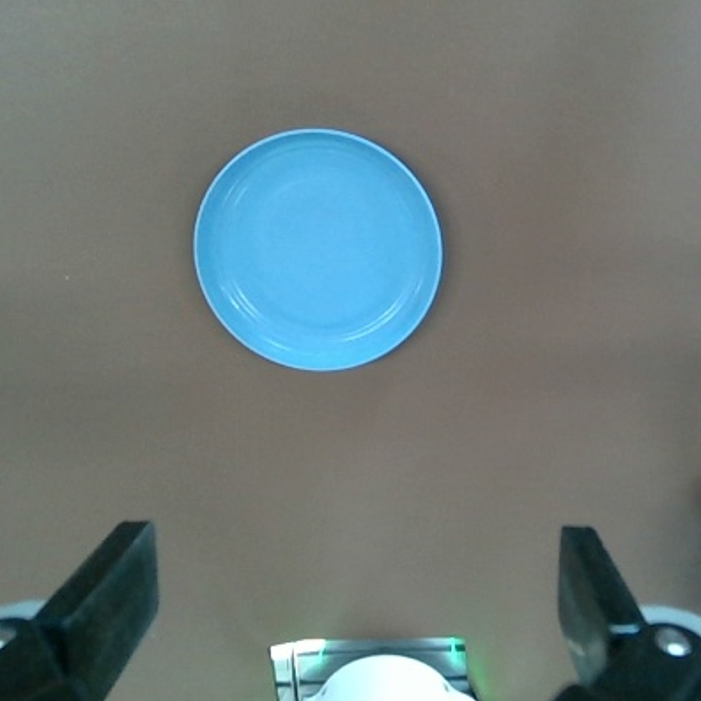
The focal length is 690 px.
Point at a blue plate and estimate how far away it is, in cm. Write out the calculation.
Pixel: (317, 250)
Edge pixels: (193, 250), (443, 250)
Size in pixels = 443 - 193 = 250 px
Actual size: about 20.2 cm
Distance from the camera = focal length * actual size / size in pixels = 690 * 20.2 / 250 = 55.8 cm
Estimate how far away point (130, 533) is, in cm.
14.0
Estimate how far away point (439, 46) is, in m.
0.53
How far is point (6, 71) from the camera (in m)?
0.53
